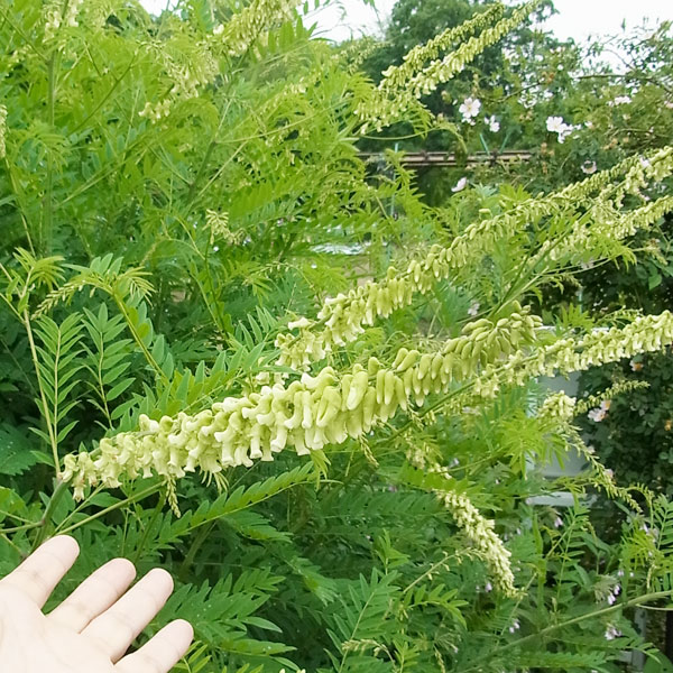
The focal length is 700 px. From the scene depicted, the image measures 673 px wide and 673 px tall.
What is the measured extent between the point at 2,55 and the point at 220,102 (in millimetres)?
468

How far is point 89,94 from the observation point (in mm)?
1218

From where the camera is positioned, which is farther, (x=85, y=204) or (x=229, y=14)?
(x=229, y=14)

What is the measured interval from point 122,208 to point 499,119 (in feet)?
11.4

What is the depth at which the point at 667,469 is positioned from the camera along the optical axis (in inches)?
114

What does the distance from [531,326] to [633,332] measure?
483 millimetres

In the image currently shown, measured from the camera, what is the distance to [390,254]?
1741mm

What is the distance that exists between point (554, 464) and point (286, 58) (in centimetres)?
211

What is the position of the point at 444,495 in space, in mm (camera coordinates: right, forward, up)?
(177, 1141, -260)

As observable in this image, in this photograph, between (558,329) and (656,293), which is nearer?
(558,329)

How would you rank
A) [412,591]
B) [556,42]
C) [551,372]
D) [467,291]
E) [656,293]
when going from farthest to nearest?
[556,42], [656,293], [467,291], [412,591], [551,372]

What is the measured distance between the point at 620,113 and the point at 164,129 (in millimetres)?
2795

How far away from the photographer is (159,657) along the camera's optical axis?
2.44ft

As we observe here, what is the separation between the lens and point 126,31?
1.47 metres

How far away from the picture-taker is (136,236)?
4.25ft

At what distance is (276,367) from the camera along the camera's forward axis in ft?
2.55

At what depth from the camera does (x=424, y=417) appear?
1115 millimetres

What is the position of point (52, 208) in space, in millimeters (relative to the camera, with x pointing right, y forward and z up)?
(-444, 1088, 200)

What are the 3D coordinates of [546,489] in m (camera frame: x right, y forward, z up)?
(0.53, 1.75, -0.38)

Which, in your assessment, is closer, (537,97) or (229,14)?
(229,14)

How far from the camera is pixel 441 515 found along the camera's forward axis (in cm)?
133

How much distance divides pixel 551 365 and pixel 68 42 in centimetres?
95

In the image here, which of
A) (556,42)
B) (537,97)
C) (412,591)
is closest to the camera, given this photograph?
(412,591)
